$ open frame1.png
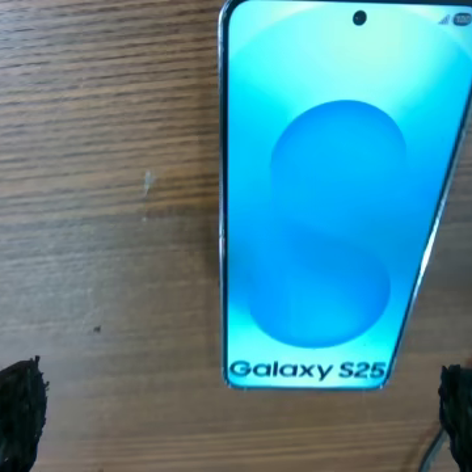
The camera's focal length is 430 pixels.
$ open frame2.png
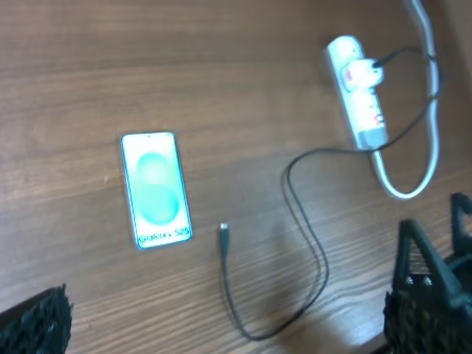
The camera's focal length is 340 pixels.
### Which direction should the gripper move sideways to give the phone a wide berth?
right

